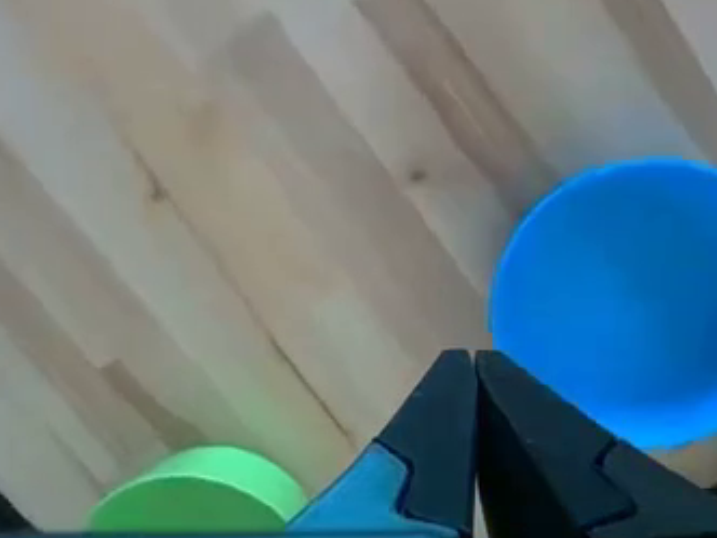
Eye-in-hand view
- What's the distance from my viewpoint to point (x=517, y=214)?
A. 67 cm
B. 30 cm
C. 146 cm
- B
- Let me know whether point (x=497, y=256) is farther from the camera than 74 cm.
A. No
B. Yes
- A
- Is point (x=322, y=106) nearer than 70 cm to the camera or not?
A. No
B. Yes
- B
